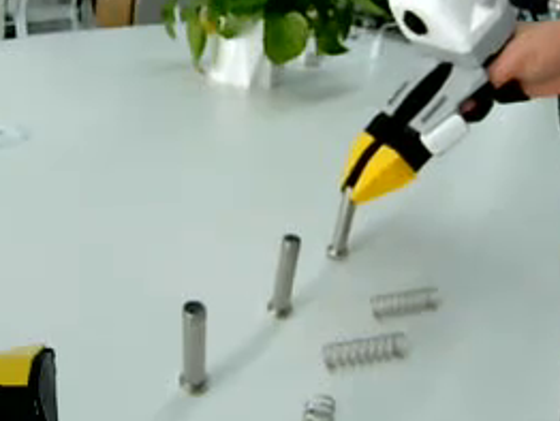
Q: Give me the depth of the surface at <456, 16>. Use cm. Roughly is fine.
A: 26
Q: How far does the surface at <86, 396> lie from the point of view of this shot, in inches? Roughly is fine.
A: 9
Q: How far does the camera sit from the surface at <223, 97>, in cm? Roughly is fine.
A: 71
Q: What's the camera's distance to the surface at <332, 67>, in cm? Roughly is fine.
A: 103
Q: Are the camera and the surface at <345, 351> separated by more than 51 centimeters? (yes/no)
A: No
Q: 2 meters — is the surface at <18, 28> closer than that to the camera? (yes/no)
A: No
